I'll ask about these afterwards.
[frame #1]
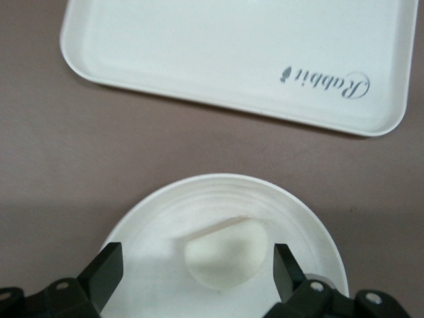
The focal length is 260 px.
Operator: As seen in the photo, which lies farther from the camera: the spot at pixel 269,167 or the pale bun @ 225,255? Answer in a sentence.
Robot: Seen from the camera, of the spot at pixel 269,167 and the pale bun @ 225,255 the further one is the spot at pixel 269,167.
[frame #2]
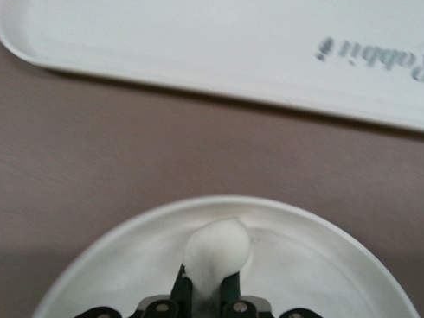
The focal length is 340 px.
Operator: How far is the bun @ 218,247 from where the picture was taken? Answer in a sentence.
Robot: In this image, the depth of the bun @ 218,247 is roughly 5.5 inches.
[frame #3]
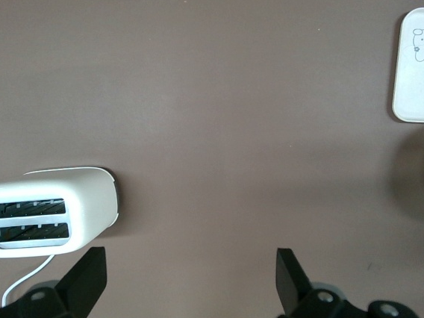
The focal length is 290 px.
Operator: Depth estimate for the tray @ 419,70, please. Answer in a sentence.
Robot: The distance from the camera to the tray @ 419,70 is 22.9 inches.
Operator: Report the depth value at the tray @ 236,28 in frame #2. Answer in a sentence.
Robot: By my estimate, the tray @ 236,28 in frame #2 is 8.1 inches from the camera.
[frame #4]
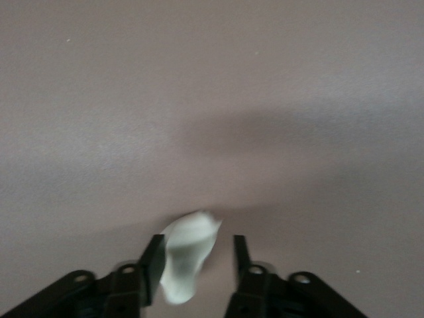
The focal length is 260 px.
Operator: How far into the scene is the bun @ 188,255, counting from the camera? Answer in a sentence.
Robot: The camera sees the bun @ 188,255 at a depth of 7.1 inches.
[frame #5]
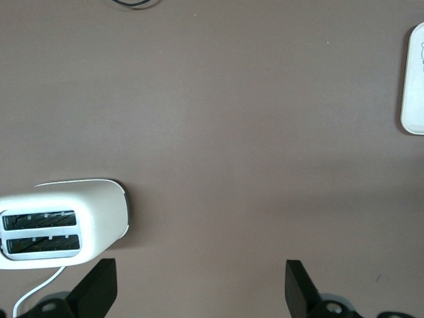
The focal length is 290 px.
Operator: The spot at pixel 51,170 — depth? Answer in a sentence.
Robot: In camera coordinates, the spot at pixel 51,170 has a depth of 25.0 inches.
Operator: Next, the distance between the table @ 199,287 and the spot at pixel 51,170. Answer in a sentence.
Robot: The vector from the table @ 199,287 to the spot at pixel 51,170 has a length of 16.4 inches.
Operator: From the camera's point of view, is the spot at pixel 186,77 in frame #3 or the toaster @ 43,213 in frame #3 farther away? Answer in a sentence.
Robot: From the camera's viewpoint, the farther of the toaster @ 43,213 in frame #3 and the spot at pixel 186,77 in frame #3 is the spot at pixel 186,77 in frame #3.
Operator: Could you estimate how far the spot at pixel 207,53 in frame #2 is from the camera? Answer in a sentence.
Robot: Seen from the camera, the spot at pixel 207,53 in frame #2 lies at a depth of 8.0 inches.
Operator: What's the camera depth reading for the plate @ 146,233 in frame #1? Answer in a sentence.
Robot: The range from the camera to the plate @ 146,233 in frame #1 is 8.0 inches.
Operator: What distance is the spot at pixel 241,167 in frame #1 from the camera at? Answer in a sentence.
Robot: Relative to the camera, the spot at pixel 241,167 in frame #1 sits at a depth of 8.9 inches.
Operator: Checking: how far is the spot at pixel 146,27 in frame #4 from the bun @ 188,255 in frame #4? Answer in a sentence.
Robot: From the spot at pixel 146,27 in frame #4 to the bun @ 188,255 in frame #4 it is 6.5 inches.
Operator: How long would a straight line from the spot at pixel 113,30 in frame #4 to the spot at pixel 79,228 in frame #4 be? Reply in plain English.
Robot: Straight-line distance, the spot at pixel 113,30 in frame #4 to the spot at pixel 79,228 in frame #4: 5.8 inches.
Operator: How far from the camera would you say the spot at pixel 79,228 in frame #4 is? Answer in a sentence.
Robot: The distance from the camera to the spot at pixel 79,228 in frame #4 is 7.7 inches.
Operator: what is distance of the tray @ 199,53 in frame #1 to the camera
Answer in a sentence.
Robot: By my estimate, the tray @ 199,53 in frame #1 is 9.0 inches from the camera.
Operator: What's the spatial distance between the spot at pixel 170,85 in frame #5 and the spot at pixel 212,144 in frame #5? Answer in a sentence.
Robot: The spot at pixel 170,85 in frame #5 and the spot at pixel 212,144 in frame #5 are 5.9 inches apart.
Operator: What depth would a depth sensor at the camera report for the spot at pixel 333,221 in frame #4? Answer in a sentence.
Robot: In camera coordinates, the spot at pixel 333,221 in frame #4 has a depth of 7.8 inches.
